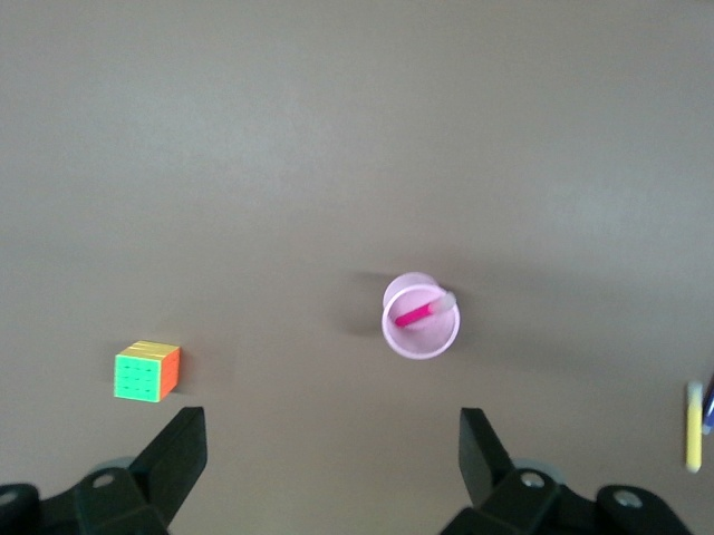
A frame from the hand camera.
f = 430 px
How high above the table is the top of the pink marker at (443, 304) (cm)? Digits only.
10.7
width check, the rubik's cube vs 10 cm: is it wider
No.
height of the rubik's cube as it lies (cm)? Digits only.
5.8
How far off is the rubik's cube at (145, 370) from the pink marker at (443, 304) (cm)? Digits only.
39.7
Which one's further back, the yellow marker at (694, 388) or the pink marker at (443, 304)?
yellow marker
